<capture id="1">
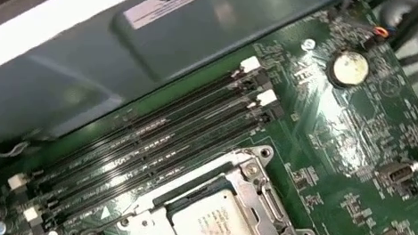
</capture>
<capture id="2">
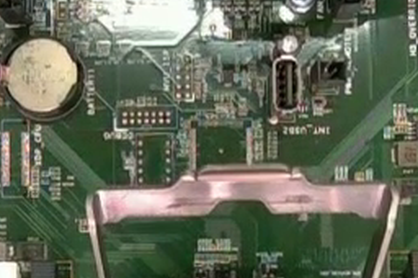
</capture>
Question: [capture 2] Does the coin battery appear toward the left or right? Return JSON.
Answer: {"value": "left"}

